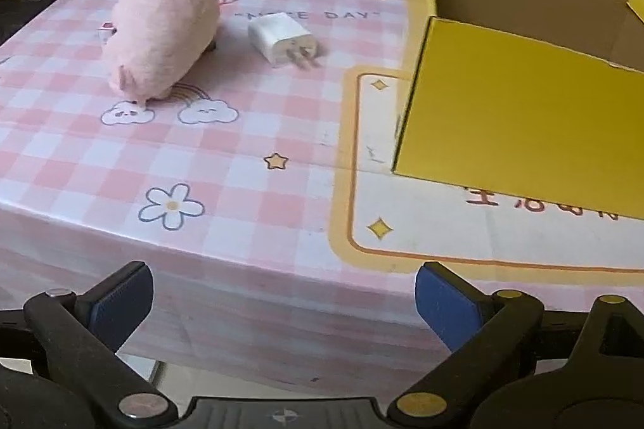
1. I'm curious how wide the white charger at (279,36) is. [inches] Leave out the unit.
2.4
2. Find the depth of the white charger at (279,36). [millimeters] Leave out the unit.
407
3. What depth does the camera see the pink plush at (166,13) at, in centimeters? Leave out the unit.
32.0
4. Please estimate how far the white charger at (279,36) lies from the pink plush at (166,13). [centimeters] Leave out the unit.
11.8
